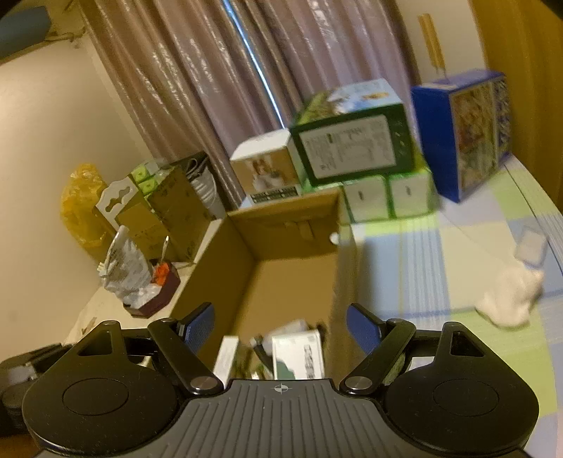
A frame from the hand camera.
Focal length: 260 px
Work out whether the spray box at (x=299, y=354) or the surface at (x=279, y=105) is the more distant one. The surface at (x=279, y=105)
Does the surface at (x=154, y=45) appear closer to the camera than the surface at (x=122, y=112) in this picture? Yes
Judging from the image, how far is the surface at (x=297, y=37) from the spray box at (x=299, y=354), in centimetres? Roughly 144.5 cm
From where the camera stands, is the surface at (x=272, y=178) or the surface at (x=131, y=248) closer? The surface at (x=272, y=178)
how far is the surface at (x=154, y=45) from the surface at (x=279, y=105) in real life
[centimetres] Roughly 93.6 cm
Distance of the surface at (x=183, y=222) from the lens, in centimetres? Roughly 128.9 cm
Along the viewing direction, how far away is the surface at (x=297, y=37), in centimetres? Roughly 107.0 cm
